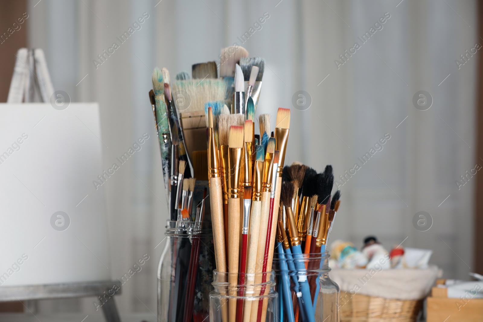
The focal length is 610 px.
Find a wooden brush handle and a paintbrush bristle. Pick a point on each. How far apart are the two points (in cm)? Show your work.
Wooden brush handle: pixel (218, 223), depth: about 65.3 cm
Paintbrush bristle: pixel (231, 60), depth: about 78.7 cm
Gap across the image: about 19.8 cm
Depth gap = 78.7 - 65.3 = 13.4 cm
Straight-line distance = sqrt(gap across the image^2 + depth gap^2) = sqrt(19.8^2 + 13.4^2) = 23.9 cm
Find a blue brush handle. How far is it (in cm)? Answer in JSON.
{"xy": [318, 279], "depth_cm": 70.7}
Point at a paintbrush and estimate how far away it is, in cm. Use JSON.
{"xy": [163, 129], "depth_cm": 75.8}
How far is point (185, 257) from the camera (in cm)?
72.5
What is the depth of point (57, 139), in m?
1.047
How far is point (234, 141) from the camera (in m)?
0.646
